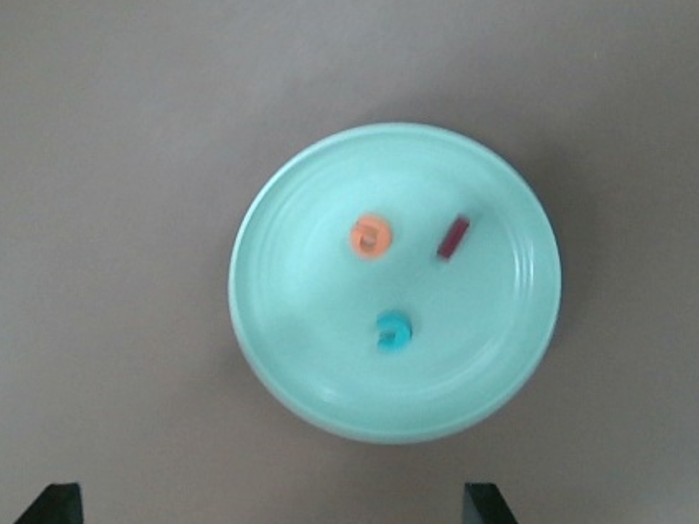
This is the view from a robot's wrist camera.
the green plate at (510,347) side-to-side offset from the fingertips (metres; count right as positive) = +0.13
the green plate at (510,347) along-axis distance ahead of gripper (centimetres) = 23
